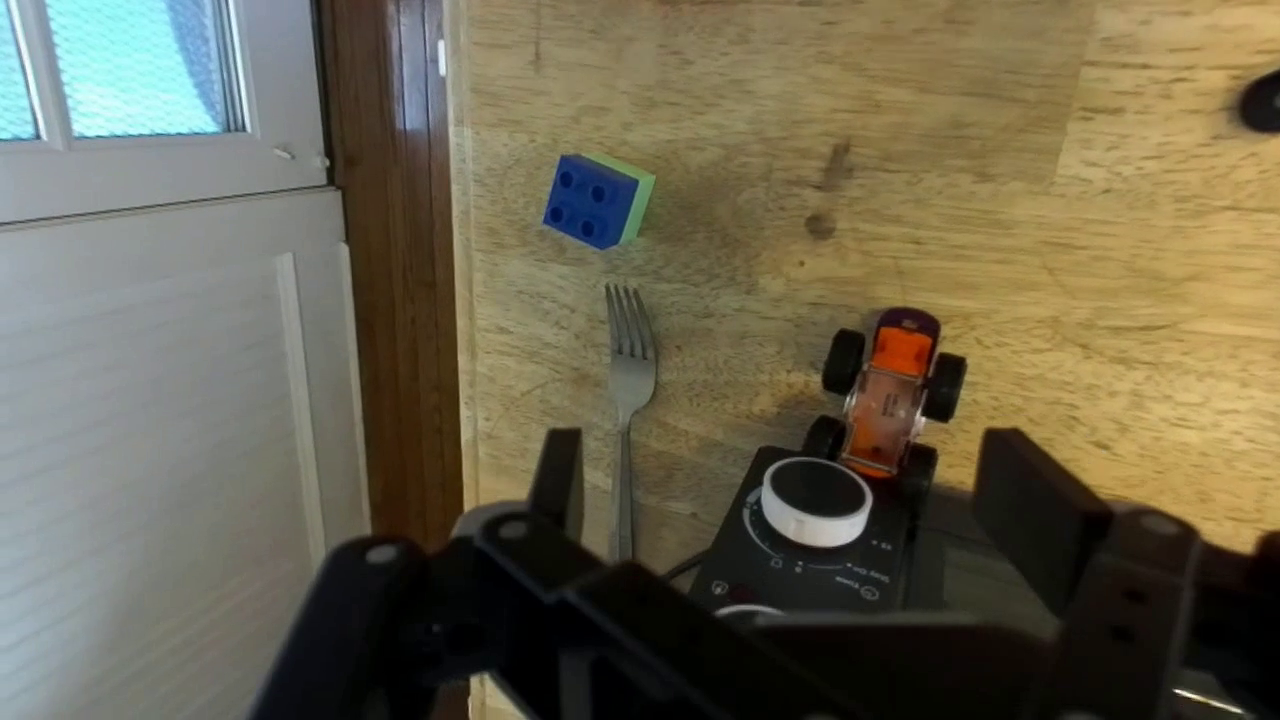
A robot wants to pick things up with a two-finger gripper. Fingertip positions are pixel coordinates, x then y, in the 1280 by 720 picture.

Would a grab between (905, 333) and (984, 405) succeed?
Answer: No

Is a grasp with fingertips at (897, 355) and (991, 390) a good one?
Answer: Yes

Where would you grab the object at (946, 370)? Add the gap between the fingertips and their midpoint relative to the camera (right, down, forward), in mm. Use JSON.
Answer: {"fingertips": [[904, 361], [989, 379]], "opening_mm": 34, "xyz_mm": [126, 2, 307]}

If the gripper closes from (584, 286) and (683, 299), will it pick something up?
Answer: Yes

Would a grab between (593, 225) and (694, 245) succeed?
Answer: No

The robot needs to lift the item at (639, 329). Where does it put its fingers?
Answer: [[595, 309], [675, 322]]

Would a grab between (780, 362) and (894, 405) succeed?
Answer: No

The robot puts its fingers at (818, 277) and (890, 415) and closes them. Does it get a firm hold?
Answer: No

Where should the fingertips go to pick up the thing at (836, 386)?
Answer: [[810, 338], [887, 356]]

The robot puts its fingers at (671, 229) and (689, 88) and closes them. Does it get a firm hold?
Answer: No

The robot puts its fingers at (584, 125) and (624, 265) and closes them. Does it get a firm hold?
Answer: Yes

